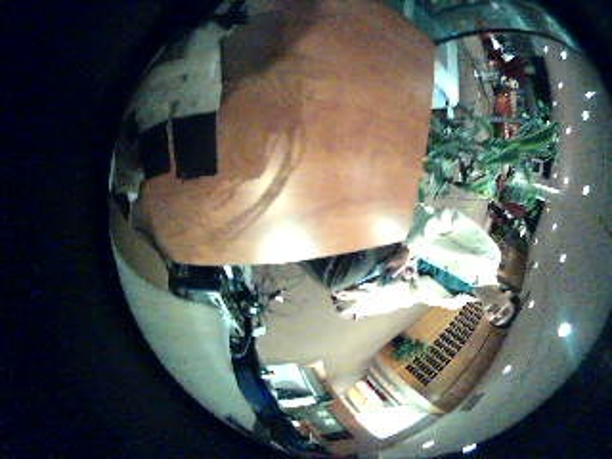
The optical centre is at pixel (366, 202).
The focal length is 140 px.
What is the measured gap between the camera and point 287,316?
1066mm

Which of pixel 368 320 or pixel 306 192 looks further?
pixel 368 320

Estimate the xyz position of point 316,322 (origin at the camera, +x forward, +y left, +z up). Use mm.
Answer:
(1291, 584, -1389)

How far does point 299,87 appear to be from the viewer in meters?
0.156

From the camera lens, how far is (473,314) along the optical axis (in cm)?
304.6

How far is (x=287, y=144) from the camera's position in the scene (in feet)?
0.572

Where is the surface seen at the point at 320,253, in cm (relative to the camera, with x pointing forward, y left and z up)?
(24.9, 8.6, -9.5)

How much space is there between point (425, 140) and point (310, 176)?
28.2 cm

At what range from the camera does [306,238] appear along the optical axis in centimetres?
22.7

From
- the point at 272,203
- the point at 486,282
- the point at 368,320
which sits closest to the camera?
the point at 272,203

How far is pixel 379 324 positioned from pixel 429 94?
3.117 meters

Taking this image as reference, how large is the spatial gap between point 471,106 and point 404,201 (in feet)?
10.874

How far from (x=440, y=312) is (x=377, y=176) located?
5174 mm

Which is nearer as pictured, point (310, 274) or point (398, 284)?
point (310, 274)

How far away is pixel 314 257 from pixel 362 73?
1.114 feet

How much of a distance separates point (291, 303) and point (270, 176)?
4.720 ft

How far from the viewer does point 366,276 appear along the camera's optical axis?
0.587 metres

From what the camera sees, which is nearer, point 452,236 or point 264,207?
point 264,207

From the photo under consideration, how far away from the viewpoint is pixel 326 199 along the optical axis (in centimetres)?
23.0

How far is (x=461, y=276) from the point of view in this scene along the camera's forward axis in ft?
1.829

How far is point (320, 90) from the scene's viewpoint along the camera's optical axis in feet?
0.570

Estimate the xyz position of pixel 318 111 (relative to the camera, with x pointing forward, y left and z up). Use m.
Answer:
(0.183, 0.071, 0.132)

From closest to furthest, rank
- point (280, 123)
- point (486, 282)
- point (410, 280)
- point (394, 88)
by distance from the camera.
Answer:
point (280, 123) → point (394, 88) → point (486, 282) → point (410, 280)
